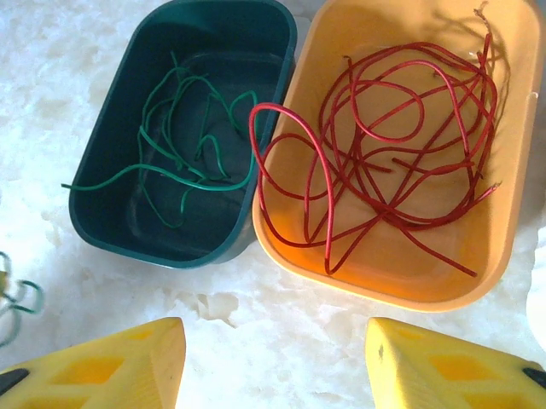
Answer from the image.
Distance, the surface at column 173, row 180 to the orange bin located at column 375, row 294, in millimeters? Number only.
224
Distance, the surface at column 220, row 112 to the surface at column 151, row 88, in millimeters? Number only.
76
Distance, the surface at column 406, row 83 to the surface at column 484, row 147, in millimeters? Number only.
92
